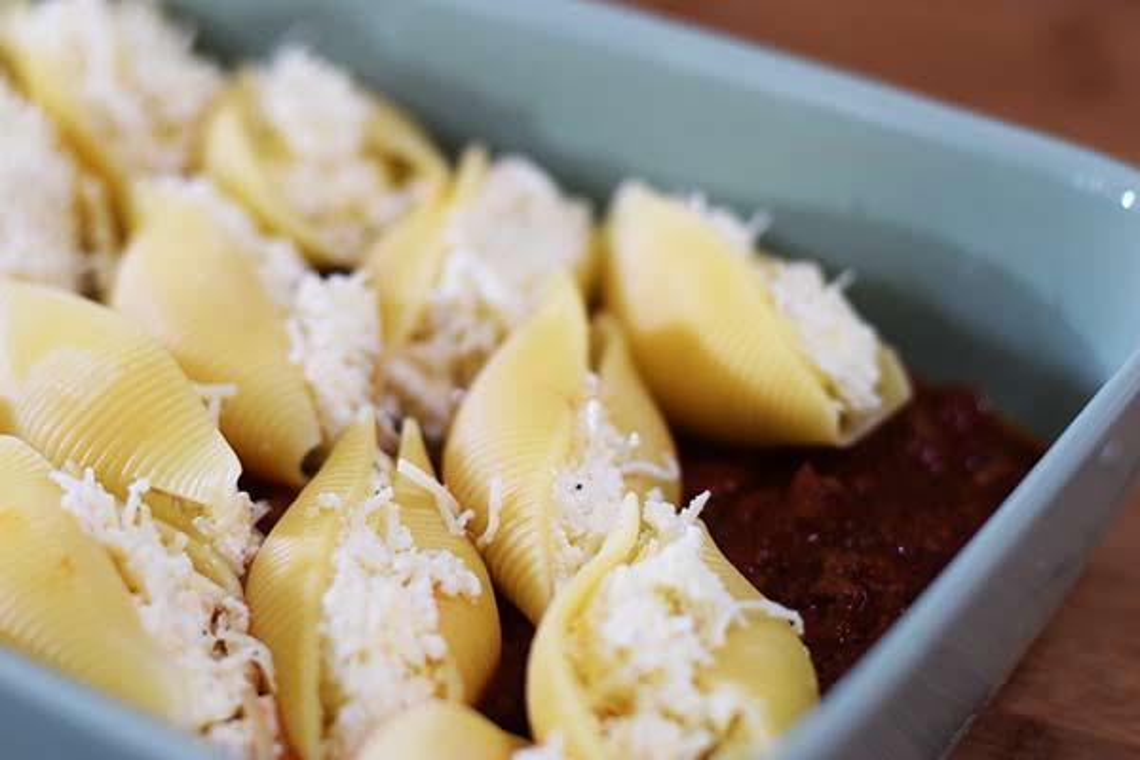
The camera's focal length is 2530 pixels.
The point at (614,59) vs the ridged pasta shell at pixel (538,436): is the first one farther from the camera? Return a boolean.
True
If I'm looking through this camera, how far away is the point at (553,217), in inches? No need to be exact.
19 in
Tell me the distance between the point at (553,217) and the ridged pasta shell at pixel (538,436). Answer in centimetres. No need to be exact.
8 cm
